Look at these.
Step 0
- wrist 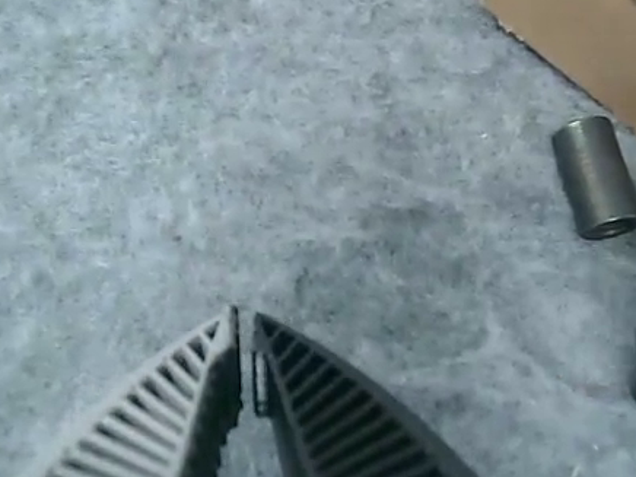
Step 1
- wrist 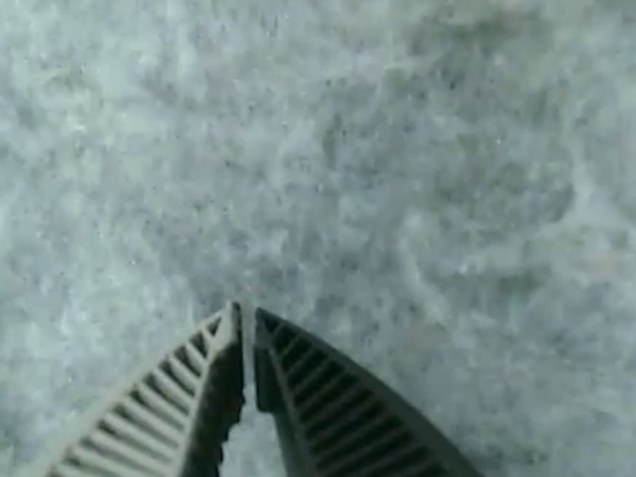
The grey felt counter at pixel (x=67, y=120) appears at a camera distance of 13.7 cm.
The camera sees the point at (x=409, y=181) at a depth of 14.3 cm.
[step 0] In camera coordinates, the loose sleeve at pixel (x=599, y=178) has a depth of 20.1 cm.
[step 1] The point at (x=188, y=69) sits 14.0 cm from the camera.
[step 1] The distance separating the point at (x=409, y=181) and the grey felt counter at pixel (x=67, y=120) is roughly 7.3 cm.
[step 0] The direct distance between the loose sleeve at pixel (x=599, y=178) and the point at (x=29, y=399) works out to 17.0 cm.
